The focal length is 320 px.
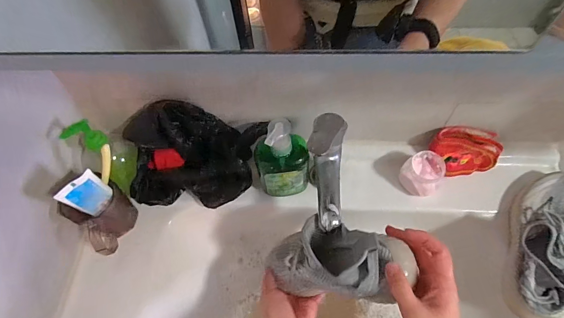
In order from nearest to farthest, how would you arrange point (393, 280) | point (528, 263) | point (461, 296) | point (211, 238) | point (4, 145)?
point (393, 280) < point (4, 145) < point (528, 263) < point (461, 296) < point (211, 238)

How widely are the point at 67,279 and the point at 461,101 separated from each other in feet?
2.226

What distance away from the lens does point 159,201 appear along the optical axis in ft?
1.829

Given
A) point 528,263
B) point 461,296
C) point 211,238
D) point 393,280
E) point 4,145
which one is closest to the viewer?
point 393,280

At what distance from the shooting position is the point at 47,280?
46.4cm

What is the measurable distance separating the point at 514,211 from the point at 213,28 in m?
1.027

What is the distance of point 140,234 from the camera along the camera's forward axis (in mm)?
540

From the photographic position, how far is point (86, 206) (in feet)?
1.481

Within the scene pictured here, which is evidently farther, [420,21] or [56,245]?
[420,21]

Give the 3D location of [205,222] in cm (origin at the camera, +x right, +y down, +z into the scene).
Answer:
(-13.9, 11.6, 59.0)

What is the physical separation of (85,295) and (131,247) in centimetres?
9.2

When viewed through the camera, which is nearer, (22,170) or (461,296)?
(22,170)

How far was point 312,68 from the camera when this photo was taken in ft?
2.109

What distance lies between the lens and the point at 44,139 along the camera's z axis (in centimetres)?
45.8

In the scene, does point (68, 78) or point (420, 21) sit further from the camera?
point (420, 21)

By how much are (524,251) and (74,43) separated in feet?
2.454

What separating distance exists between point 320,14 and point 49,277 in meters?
0.630

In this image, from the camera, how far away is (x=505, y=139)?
0.574 m

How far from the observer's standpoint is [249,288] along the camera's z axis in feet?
1.940

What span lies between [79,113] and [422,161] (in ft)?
1.850

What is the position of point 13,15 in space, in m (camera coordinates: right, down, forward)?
(-0.353, -0.189, 0.426)

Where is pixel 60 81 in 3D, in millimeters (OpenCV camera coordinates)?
(-321, -112, 470)

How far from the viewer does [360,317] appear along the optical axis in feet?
1.794
